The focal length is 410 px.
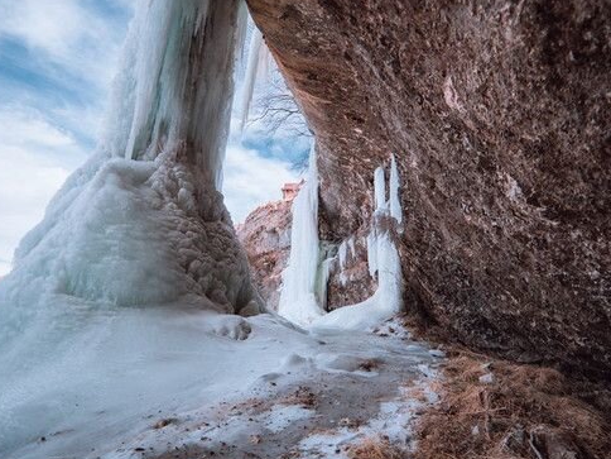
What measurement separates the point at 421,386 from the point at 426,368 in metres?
0.68

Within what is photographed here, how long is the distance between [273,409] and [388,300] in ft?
14.1

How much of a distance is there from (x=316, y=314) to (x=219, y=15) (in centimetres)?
629

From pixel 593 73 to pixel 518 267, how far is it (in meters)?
2.00

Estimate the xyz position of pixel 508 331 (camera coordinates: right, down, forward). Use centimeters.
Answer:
(212, 106, 433)

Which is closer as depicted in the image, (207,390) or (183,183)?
(207,390)

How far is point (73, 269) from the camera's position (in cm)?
358

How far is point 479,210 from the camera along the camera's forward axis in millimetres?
3454

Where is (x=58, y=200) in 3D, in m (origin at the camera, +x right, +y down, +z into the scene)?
(-2.75, -0.33, 4.56)

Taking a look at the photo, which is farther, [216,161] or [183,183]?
[216,161]

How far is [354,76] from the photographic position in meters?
5.22

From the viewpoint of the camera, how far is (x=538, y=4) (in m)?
1.75

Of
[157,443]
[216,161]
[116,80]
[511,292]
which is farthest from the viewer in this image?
[216,161]

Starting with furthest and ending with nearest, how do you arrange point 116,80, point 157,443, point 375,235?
1. point 375,235
2. point 116,80
3. point 157,443

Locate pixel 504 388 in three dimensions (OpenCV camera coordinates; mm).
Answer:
(1306, 1041, 2738)

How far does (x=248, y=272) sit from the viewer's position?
545 cm

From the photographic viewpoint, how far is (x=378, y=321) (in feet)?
20.4

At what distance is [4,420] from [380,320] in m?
4.84

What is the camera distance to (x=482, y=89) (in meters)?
2.42

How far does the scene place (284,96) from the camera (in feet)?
34.5

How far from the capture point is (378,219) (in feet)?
21.7

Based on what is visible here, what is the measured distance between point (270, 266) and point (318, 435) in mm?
11495
